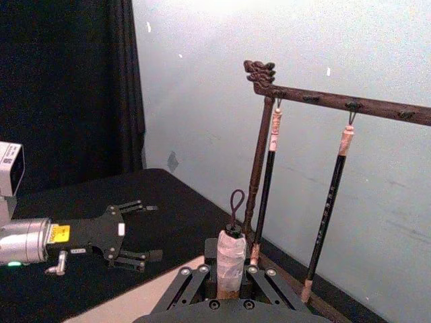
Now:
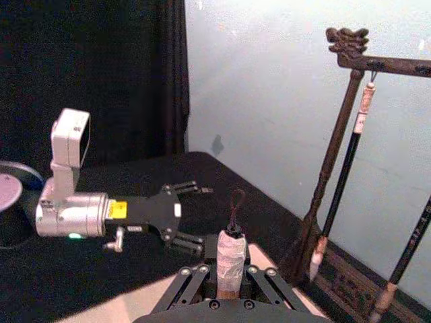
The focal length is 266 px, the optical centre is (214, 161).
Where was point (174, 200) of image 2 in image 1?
[118, 220]
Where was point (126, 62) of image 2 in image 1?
[78, 83]
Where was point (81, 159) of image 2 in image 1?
[15, 188]
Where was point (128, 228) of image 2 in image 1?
[72, 251]
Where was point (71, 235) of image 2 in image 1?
[10, 263]
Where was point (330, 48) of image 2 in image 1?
[248, 77]
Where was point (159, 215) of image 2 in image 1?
[103, 236]
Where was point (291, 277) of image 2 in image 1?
hidden
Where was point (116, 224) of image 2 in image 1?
[58, 248]
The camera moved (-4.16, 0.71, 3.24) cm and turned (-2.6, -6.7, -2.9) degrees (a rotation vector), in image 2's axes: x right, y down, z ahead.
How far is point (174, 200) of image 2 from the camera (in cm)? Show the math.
In image 1: (118, 220)
Lens distortion: small
Corrected for the turn = (118, 220) rotated by (2.6, 6.7, 2.9) degrees = (150, 202)
Parallax in x = 150 - 174 = -24 px
Pixels from centre = 150 - 214 = -64 px
Depth = (focal length * move right - pixels from centre * move ahead) / parallax = (266 * (-4.16) - (-64) * 3.24) / (-24) = (-1106.56 - (-207.36)) / (-24) = -899.2 / (-24) = 37.5 cm
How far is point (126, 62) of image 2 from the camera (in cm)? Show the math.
In image 1: (78, 83)
Lens distortion: small
Corrected for the turn = (78, 83) rotated by (2.6, 6.7, 2.9) degrees = (118, 68)
Parallax in x = 118 - 126 = -8 px, too small to triangulate
Depth ~ 82.5 cm
